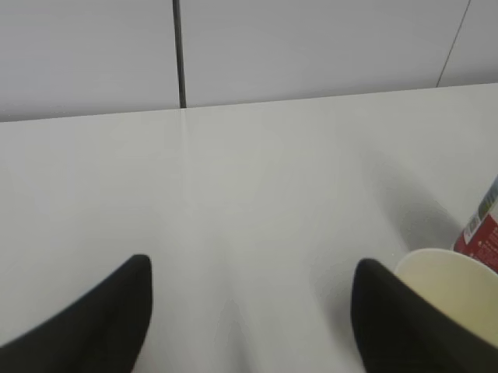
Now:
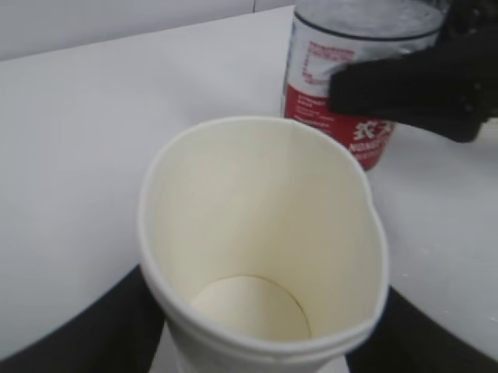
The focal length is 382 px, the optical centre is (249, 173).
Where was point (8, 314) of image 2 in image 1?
[248, 276]
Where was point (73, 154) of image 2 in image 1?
[286, 183]
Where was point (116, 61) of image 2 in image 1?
[318, 115]
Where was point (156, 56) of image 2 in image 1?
[348, 115]
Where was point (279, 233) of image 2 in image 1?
[439, 281]
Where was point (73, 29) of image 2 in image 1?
[292, 86]
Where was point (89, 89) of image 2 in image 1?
[298, 136]
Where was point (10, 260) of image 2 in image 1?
[249, 244]
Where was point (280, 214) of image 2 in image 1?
[443, 270]
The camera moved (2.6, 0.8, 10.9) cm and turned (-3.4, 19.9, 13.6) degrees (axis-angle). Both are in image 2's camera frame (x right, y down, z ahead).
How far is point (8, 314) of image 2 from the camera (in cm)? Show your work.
In image 1: (248, 276)
Lens distortion: small
With the camera's turn undone = (248, 276) rotated by (3.4, -19.9, -13.6) degrees = (135, 270)
Parallax in x = 135 - 8 = 127 px
Pixels from centre = 135 - 249 = -114 px
Depth = (focal length · move right - pixels from centre · move ahead) / parallax = (382 · 2.6 - (-114) · 10.9) / 127 = (993.2 - (-1242.6)) / 127 = 2235.8 / 127 = 17.6 cm
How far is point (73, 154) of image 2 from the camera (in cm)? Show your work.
In image 1: (286, 183)
Lens distortion: small
With the camera's turn undone = (286, 183) rotated by (3.4, -19.9, -13.6) degrees = (151, 167)
Parallax in x = 151 - 73 = 78 px
Pixels from centre = 151 - 249 = -98 px
Depth = (focal length · move right - pixels from centre · move ahead) / parallax = (382 · 2.6 - (-98) · 10.9) / 78 = (993.2 - (-1068.2)) / 78 = 2061.4 / 78 = 26.4 cm
